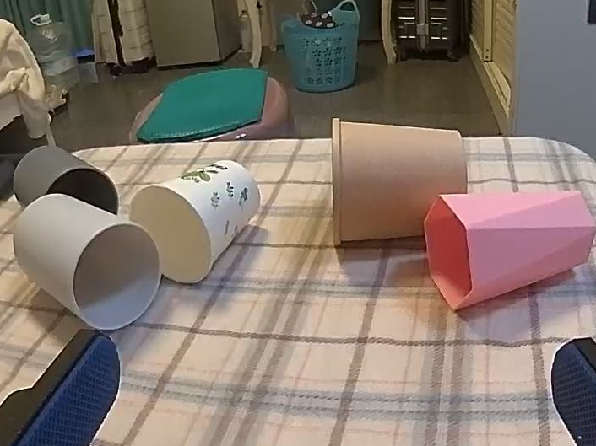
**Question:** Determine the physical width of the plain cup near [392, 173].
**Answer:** About 8.7 cm.

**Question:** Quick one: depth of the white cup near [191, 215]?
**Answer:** About 31.6 cm.

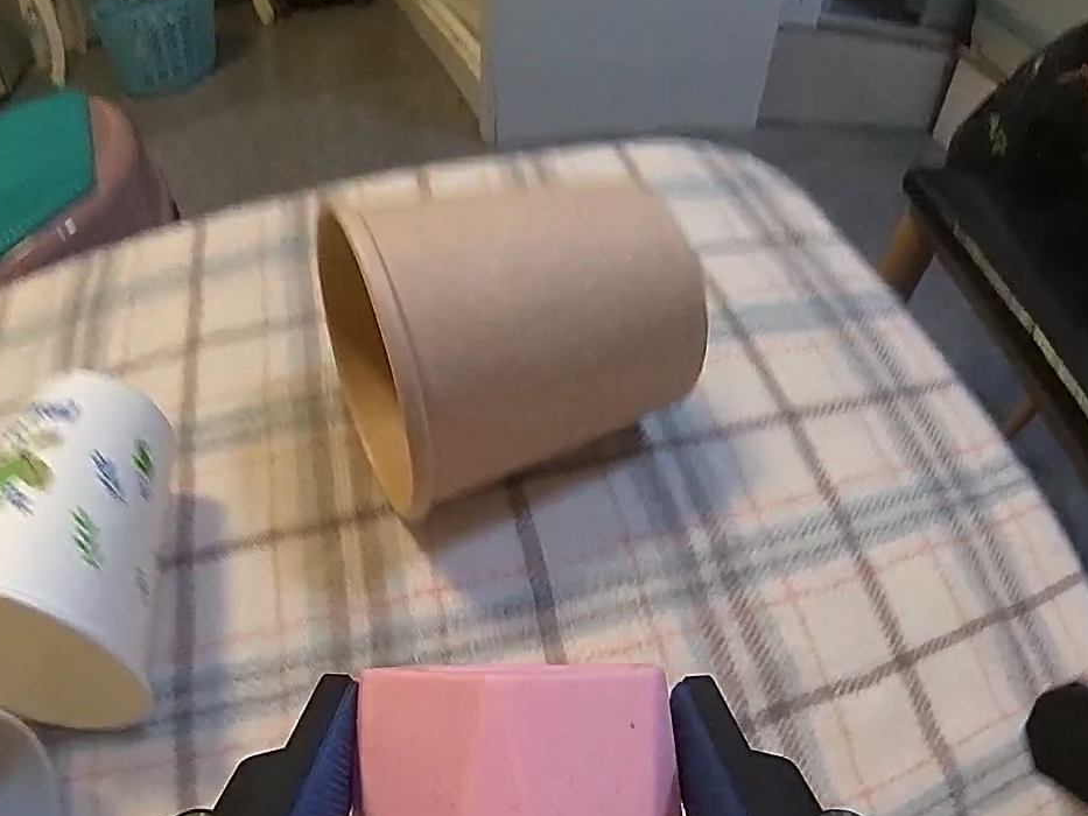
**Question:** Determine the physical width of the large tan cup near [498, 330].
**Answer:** About 7.2 cm.

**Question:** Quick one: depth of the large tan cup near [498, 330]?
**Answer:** About 15.7 cm.

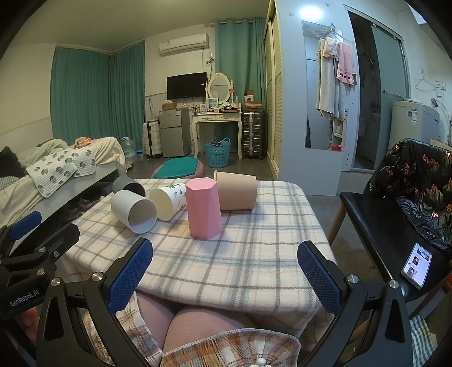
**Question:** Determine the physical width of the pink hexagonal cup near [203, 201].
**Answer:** About 5.4 cm.

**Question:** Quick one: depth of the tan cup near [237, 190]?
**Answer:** About 34.2 cm.

